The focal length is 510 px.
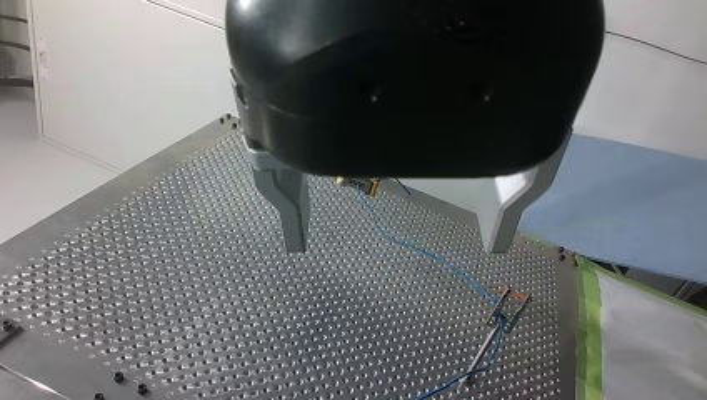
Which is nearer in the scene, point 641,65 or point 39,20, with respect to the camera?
point 641,65

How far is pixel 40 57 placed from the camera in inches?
71.07

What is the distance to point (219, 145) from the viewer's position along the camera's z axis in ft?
3.34

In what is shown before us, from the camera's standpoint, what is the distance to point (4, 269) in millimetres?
633

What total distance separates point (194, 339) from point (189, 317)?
0.04 m

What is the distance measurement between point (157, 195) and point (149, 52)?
1.01 metres

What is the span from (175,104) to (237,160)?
0.85 m

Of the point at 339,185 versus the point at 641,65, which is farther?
the point at 641,65

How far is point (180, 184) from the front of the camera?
0.88 m

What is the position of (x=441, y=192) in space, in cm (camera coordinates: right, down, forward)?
(25.4, -7.3, 157.3)

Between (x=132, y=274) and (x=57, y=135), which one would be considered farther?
(x=57, y=135)

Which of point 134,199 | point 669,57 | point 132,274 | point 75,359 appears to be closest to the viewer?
point 75,359

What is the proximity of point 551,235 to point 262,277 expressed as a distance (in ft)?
2.14

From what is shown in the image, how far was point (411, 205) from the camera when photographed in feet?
3.38

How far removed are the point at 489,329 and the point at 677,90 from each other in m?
0.93

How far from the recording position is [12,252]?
25.88 inches

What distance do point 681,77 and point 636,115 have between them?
0.13 m

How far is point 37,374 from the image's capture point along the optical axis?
1.755ft

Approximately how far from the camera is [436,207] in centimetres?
105.5

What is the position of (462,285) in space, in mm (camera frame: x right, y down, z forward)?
(176, 119, 860)

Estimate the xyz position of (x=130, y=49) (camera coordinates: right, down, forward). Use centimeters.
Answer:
(-74.7, -54.6, 166.5)

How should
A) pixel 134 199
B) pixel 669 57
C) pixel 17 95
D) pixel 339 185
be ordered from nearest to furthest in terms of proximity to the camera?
1. pixel 134 199
2. pixel 339 185
3. pixel 669 57
4. pixel 17 95

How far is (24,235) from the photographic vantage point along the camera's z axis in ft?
2.25
